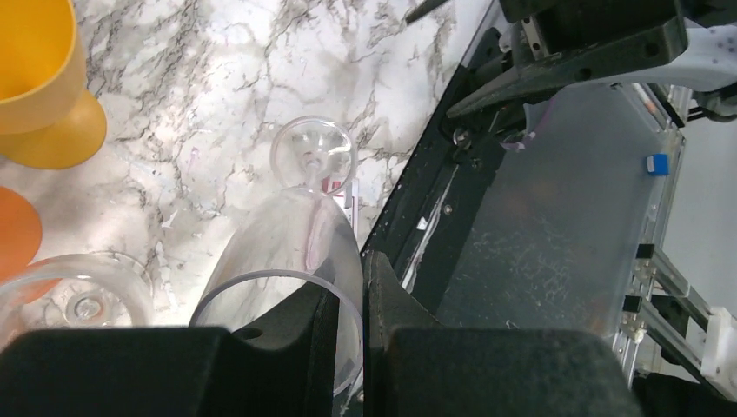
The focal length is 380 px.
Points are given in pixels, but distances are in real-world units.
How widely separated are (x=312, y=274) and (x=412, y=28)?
453 millimetres

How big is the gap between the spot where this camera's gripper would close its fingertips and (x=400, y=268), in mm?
298

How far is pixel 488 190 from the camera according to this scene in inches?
20.51

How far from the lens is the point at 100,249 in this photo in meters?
0.298

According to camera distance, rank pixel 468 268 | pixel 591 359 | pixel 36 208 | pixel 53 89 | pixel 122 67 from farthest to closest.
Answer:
pixel 468 268 → pixel 122 67 → pixel 36 208 → pixel 53 89 → pixel 591 359

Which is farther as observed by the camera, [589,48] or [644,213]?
[644,213]

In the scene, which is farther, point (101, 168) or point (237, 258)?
point (101, 168)

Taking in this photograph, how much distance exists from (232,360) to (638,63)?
25.2cm

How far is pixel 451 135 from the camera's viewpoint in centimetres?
49.2

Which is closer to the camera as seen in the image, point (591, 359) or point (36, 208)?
point (591, 359)

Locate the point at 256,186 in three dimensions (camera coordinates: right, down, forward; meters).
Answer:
(-0.112, -0.026, 0.365)

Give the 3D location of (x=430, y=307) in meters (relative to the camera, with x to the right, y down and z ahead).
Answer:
(0.071, 0.115, 0.456)

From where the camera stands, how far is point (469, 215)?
1.639 feet

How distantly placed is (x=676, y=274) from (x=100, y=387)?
3.094 ft

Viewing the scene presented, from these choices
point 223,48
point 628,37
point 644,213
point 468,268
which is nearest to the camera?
point 628,37

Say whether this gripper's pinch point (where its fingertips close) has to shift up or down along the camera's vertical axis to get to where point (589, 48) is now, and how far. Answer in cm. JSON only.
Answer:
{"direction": "up", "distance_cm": 11.6}

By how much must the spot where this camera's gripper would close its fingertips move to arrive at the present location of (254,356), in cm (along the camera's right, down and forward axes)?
(-0.6, -0.2, -10.6)

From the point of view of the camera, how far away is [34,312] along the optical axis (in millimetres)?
275

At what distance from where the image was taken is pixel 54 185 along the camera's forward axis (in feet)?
0.941

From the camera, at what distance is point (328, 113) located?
1.344 ft

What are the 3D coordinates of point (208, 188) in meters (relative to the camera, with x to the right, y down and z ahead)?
(-0.150, -0.023, 0.343)

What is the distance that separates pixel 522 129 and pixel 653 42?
37.0cm

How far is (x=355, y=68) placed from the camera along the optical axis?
16.96 inches

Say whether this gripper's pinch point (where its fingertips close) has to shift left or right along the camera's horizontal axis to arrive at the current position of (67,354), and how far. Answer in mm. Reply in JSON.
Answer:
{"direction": "left", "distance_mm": 19}

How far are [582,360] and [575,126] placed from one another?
2.324 feet

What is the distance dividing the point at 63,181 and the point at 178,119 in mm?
100

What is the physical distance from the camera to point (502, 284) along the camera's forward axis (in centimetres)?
52.3
